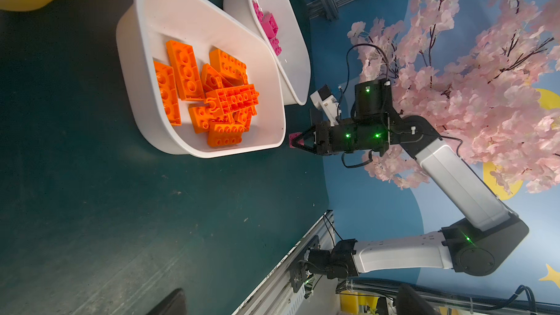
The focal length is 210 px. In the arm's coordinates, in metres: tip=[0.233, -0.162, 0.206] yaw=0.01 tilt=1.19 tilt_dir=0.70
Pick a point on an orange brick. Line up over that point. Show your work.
Orange brick: pixel (224, 63)
Spot straight below the gripper: (92, 258)
Error right in the picture: about 0.112 m
Error up in the picture: about 0.241 m
Picture right, in the arm's axes = (cos(yaw), sin(yaw)) = (cos(0.01), sin(0.01)) = (1.000, 0.010)
Picture up, in the arm's axes = (-sin(yaw), cos(yaw)) = (-0.010, 1.000)
Move = error right * picture right + error up * picture up = 0.112 * (1.000, 0.010) + 0.241 * (-0.010, 1.000) = (0.110, 0.242) m
Goal = tip + move = (0.233, -0.162) + (0.110, 0.242) = (0.343, 0.080) m
Distance to move = sqrt(0.110^2 + 0.242^2) = 0.266 m
Lined up already (within 0.02 m)? 0.266 >= 0.02, so no
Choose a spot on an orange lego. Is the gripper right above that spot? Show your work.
Orange lego: pixel (181, 55)
Spot straight below the gripper: (92, 258)
Error right in the picture: about 0.054 m
Error up in the picture: about 0.217 m
Picture right, in the arm's axes = (cos(yaw), sin(yaw)) = (cos(0.01), sin(0.01)) = (1.000, 0.010)
Picture up, in the arm's axes = (-sin(yaw), cos(yaw)) = (-0.010, 1.000)
Move = error right * picture right + error up * picture up = 0.054 * (1.000, 0.010) + 0.217 * (-0.010, 1.000) = (0.052, 0.218) m
Goal = tip + move = (0.233, -0.162) + (0.052, 0.218) = (0.285, 0.056) m
Distance to move = sqrt(0.052^2 + 0.218^2) = 0.224 m
Lined up (within 0.02 m)? 0.224 >= 0.02, so no
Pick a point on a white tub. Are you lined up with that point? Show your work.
White tub: pixel (169, 13)
Spot straight below the gripper: (92, 258)
Error right in the picture: about 0.025 m
Error up in the picture: about 0.240 m
Picture right, in the arm's axes = (cos(yaw), sin(yaw)) = (cos(0.01), sin(0.01)) = (1.000, 0.010)
Picture up, in the arm's axes = (-sin(yaw), cos(yaw)) = (-0.010, 1.000)
Move = error right * picture right + error up * picture up = 0.025 * (1.000, 0.010) + 0.240 * (-0.010, 1.000) = (0.023, 0.240) m
Goal = tip + move = (0.233, -0.162) + (0.023, 0.240) = (0.256, 0.078) m
Distance to move = sqrt(0.023^2 + 0.240^2) = 0.241 m
Lined up (within 0.02 m)? 0.241 >= 0.02, so no
